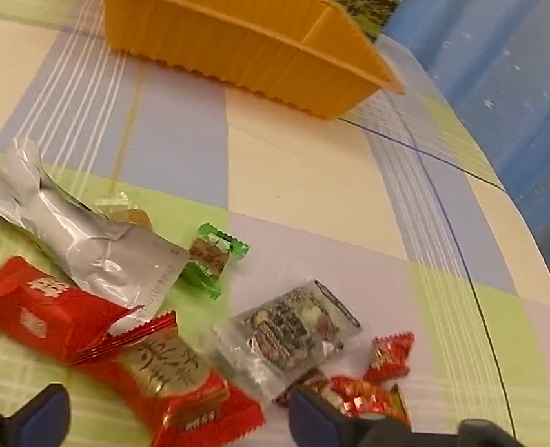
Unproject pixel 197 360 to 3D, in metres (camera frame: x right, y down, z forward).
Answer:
(-0.029, 0.052, 0.177)

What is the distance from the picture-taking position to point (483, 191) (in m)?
0.53

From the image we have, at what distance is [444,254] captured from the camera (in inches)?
15.35

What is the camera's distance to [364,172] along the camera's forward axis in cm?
41.3

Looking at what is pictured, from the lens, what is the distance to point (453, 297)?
354 millimetres

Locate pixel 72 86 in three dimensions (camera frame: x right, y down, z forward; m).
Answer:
(-0.139, -0.100, 0.311)

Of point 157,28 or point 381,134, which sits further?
point 381,134

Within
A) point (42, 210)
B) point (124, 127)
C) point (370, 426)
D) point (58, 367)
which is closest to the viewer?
point (370, 426)

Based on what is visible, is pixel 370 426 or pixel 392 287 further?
pixel 392 287

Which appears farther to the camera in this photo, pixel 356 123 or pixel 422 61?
pixel 422 61

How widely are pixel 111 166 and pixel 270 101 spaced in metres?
0.19

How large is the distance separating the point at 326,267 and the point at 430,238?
0.14 m

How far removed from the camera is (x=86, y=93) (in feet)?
1.03

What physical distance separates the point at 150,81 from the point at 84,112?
75 mm

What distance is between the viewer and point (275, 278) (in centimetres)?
27.7

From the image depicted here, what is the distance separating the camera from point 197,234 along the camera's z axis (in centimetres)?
27.0

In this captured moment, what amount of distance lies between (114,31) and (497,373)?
0.39m

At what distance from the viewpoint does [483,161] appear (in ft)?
1.95

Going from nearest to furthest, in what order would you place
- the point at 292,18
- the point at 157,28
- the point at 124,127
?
1. the point at 124,127
2. the point at 157,28
3. the point at 292,18

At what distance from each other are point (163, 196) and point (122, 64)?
5.80 inches

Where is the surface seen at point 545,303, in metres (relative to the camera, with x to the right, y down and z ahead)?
(0.282, 0.071, 0.434)

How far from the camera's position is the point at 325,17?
20.67 inches

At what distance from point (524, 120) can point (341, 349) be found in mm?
850
